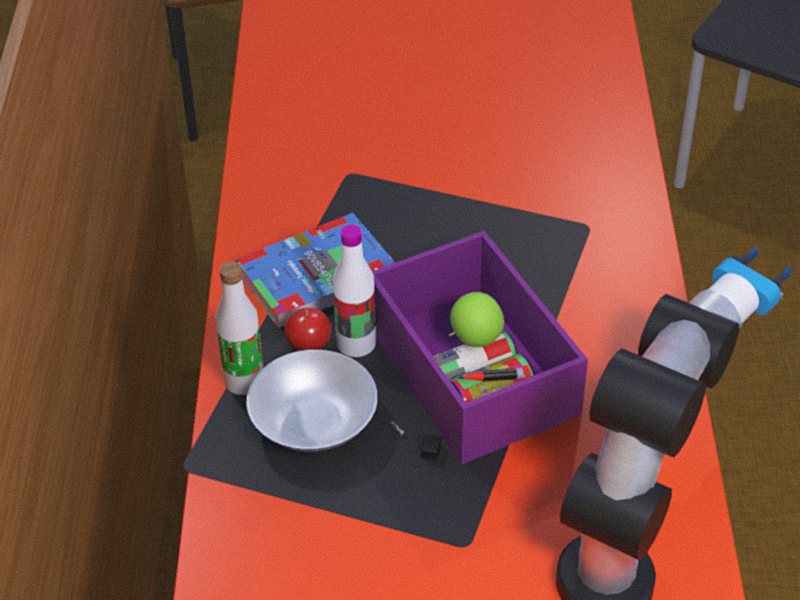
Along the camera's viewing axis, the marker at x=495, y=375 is 2.20 m out.
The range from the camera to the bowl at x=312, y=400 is 2.27 m.
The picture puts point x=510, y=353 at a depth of 2.28 m.
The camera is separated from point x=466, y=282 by 2.40 m.
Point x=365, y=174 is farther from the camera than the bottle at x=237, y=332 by 0.44 m.
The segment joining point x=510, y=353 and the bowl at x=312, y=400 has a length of 0.30 m.
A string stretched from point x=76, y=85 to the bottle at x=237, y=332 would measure 0.55 m.
